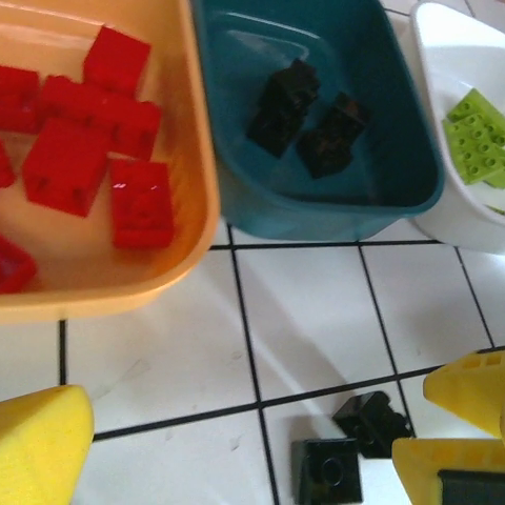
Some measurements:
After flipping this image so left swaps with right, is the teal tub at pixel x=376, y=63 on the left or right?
left
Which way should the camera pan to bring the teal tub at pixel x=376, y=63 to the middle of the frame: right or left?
right
